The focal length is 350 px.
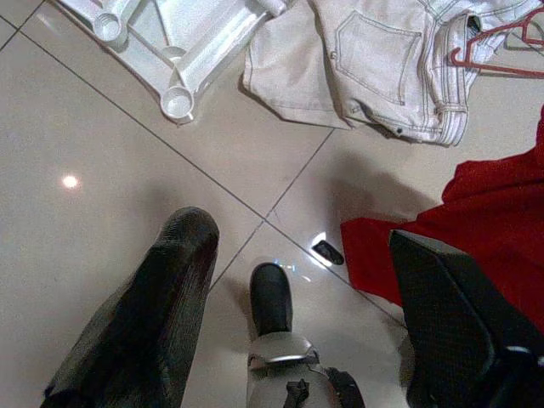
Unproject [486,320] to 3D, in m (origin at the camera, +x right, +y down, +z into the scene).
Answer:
(0.039, 0.021, 0.062)

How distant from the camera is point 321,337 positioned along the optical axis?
2.048ft

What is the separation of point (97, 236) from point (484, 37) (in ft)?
2.580

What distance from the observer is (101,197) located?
0.624 meters

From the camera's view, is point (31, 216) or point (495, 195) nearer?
point (495, 195)

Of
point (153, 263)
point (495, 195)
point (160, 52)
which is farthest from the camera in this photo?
point (160, 52)

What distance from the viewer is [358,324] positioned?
625mm

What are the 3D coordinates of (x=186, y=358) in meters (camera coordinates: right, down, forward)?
(-0.020, 0.036, 0.080)

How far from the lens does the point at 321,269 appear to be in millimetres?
632

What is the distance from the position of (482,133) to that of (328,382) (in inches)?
23.40

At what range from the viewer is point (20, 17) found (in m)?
0.632

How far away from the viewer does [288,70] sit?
60.6 cm

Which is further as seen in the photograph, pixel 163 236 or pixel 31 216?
pixel 31 216

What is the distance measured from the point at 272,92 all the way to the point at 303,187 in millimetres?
178

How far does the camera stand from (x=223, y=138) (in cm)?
63.1

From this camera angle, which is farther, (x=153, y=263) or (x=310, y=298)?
(x=310, y=298)

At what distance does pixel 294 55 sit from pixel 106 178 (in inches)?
15.91

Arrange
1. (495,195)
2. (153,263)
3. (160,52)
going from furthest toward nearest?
(160,52), (495,195), (153,263)

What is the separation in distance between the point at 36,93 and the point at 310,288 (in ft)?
2.027

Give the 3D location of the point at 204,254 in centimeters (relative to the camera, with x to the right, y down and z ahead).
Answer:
(-1.8, 1.3, 8.9)

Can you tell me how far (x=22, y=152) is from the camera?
24.67 inches

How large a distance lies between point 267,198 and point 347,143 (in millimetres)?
180

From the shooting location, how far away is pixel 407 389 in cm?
61.5
